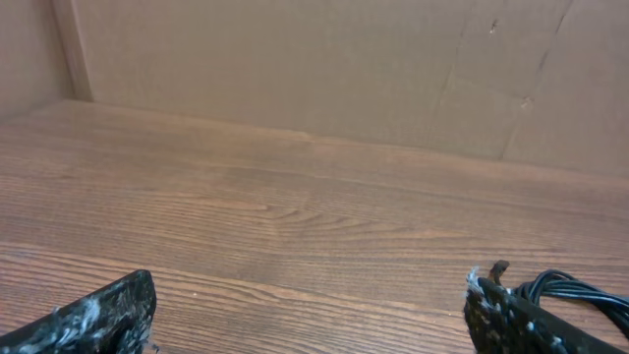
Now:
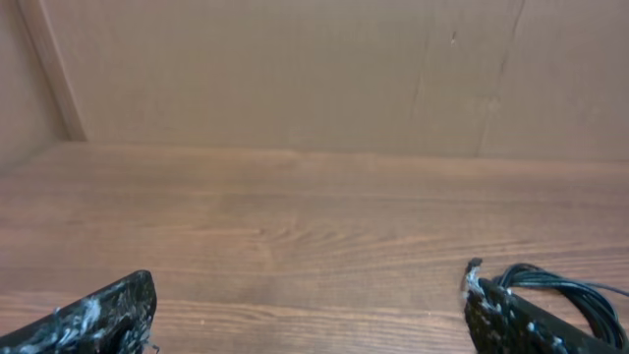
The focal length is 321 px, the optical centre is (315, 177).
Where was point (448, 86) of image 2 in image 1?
[480, 79]
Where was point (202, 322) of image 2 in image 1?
[195, 294]
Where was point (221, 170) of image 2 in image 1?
[230, 144]
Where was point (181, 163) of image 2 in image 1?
[189, 133]
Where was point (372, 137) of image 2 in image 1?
[393, 127]
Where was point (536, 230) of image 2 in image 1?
[566, 239]
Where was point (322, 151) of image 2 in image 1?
[338, 137]
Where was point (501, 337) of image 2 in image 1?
on the gripper
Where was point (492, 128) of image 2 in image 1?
[522, 130]
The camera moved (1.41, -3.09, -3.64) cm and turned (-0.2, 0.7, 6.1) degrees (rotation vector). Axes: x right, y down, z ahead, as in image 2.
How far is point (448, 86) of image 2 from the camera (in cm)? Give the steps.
Match in image 1: (480, 79)
Lens distortion: small
Corrected for the turn = (480, 79) rotated by (0.2, -0.7, -6.1) degrees = (464, 62)
Parallax in y = 62 − 86 = -24 px
Pixels from centre = 62 − 177 = -115 px
Depth = (focal length × move down − pixels from centre × move ahead) / parallax = (321 × (-3.09) − (-115) × (-3.64)) / (-24) = (-991.89 − 418.6) / (-24) = -1410.49 / (-24) = 58.8 cm
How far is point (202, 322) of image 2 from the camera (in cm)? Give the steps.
Match in image 1: (195, 294)
Lens distortion: small
Corrected for the turn = (195, 294) rotated by (0.2, -0.7, -6.1) degrees = (204, 306)
Parallax in y = 306 − 322 = -16 px
Pixels from centre = 306 − 177 = 129 px
Depth = (focal length × move down − pixels from centre × move ahead) / parallax = (321 × (-3.09) − 129 × (-3.64)) / (-16) = (-991.89 − (-469.56)) / (-16) = -522.33 / (-16) = 32.6 cm
